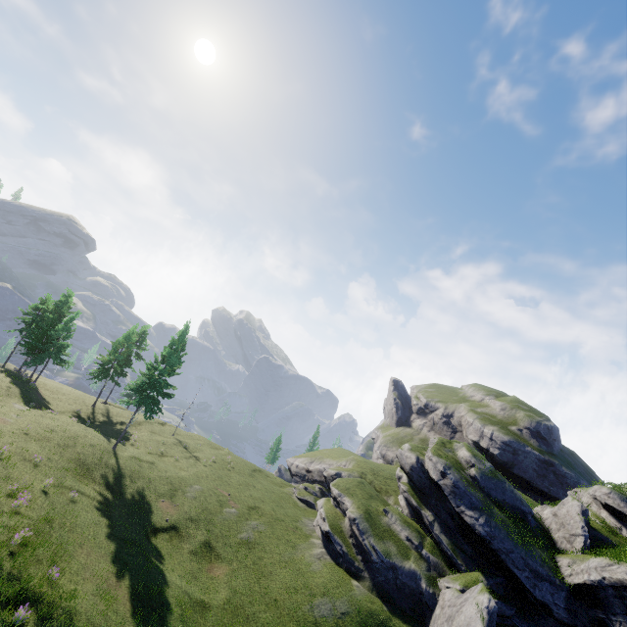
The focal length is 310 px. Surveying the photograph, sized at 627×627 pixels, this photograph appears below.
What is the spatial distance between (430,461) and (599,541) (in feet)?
47.9

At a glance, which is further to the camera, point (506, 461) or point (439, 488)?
point (506, 461)

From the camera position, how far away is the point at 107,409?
4744 centimetres

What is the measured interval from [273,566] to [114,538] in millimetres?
13895

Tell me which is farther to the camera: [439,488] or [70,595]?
[439,488]

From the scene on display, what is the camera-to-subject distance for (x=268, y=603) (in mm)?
24406

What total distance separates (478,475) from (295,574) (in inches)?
791

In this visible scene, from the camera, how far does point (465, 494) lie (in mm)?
30641

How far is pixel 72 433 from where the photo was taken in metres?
30.9

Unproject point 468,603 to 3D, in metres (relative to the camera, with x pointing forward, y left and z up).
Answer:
(23.47, -11.62, -21.75)

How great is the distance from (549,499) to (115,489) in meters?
58.4

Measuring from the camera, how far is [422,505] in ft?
113

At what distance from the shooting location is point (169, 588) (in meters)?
21.2

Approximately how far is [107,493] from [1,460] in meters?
7.87

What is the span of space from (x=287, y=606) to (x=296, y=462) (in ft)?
106

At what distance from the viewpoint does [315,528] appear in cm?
3594

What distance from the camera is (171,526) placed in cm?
2752

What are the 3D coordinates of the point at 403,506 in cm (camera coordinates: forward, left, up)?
(3641, -1041, -2247)

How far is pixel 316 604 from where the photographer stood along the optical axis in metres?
25.4

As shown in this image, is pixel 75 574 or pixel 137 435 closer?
pixel 75 574

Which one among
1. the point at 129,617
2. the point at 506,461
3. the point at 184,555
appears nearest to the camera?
the point at 129,617

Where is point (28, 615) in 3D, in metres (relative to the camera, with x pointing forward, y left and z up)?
(14.05, 12.76, -13.55)

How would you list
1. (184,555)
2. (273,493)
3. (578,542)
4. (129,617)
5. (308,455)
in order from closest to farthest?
(129,617), (184,555), (578,542), (273,493), (308,455)
